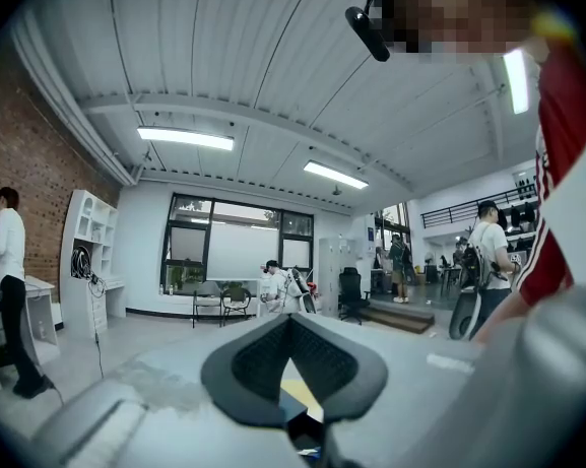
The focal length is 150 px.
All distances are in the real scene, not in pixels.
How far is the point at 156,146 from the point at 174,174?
2.763 feet

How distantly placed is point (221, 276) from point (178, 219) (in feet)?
5.118

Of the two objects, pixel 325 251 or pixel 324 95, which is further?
pixel 325 251

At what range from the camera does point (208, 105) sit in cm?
118.7

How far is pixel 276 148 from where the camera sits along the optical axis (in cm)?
213.0

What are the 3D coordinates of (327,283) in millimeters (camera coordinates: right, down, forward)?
(802, 1148, 3412)

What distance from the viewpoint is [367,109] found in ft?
4.453

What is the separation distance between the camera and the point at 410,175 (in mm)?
2507

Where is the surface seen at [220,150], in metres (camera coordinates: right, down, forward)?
(-1.126, -1.326, 2.091)

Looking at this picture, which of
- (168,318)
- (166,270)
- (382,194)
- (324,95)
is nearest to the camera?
(324,95)

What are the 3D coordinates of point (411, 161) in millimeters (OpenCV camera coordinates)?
(2041, -1223, 2126)

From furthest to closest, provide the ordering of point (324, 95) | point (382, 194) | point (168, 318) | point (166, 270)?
1. point (382, 194)
2. point (166, 270)
3. point (168, 318)
4. point (324, 95)

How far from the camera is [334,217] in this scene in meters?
4.380

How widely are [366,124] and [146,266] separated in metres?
4.246

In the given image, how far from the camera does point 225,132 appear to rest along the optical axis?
5.703ft

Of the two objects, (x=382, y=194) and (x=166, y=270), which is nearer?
(x=166, y=270)

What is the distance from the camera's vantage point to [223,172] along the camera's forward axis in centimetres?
271.3

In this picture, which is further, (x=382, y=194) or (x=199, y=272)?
(x=382, y=194)

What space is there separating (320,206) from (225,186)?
239.6 centimetres

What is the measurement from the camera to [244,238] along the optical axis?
3330 millimetres

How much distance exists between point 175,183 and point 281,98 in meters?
2.723

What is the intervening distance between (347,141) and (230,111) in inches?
61.73

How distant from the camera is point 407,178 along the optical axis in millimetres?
2617
